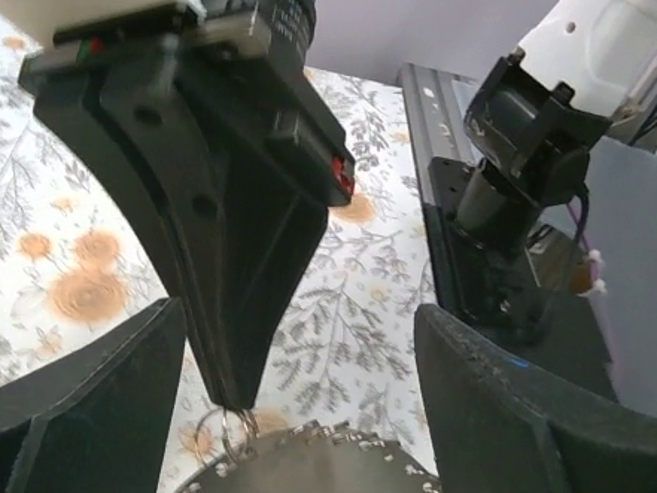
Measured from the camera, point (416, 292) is 43.3 centimetres away.
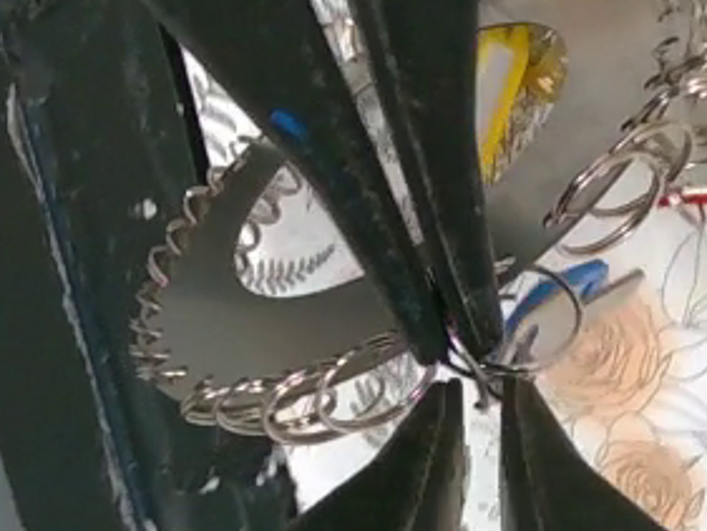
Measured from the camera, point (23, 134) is 35.3 centimetres away.
